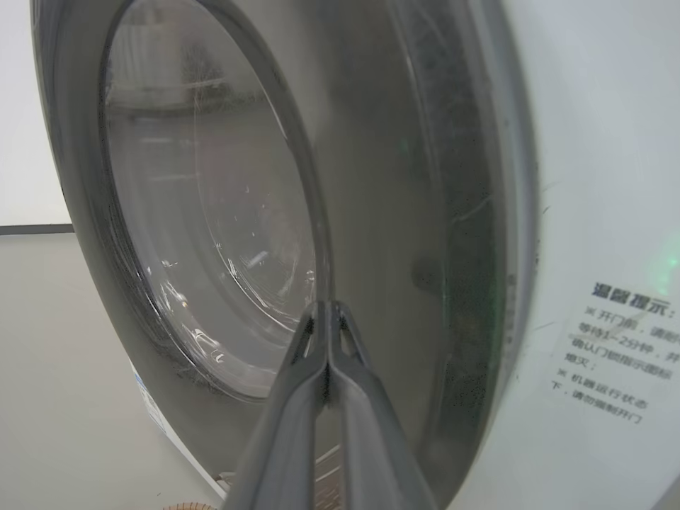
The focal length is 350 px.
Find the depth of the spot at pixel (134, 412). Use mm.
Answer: Approx. 625 millimetres
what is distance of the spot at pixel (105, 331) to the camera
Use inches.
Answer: Approx. 31.1 inches
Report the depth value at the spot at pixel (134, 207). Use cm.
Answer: Approx. 31.4 centimetres
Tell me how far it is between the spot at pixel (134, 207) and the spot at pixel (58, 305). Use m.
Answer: Approx. 0.749 metres
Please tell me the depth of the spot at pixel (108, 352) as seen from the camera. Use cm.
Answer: Approx. 74.6 centimetres
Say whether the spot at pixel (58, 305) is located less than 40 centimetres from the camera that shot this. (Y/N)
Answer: N
